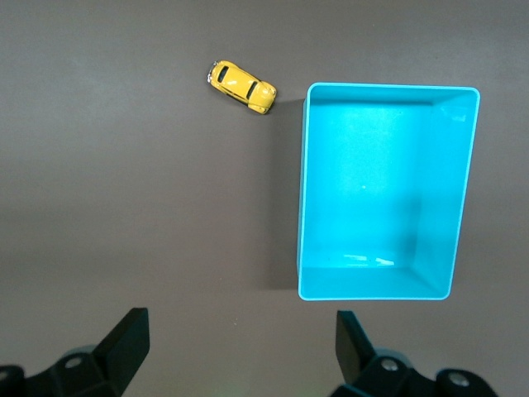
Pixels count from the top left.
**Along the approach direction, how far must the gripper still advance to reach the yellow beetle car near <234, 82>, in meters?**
0.35 meters

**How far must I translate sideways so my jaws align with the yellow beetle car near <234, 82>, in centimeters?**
4 centimeters to the left

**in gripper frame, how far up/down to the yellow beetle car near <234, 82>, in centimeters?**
20 centimeters up

